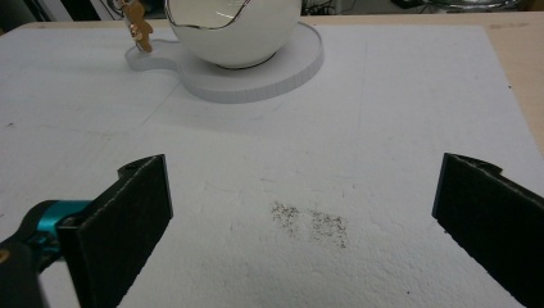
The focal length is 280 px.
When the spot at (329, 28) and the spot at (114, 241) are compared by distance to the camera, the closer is the spot at (114, 241).
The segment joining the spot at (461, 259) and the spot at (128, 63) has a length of three hundred ninety-nine millimetres.
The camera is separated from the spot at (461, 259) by one hundred fifty-two millimetres.
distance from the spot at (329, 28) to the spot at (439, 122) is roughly two hundred six millimetres
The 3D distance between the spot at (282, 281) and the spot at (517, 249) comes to one hundred fourteen millimetres.
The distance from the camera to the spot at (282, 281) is one hundred fifty-six millimetres.
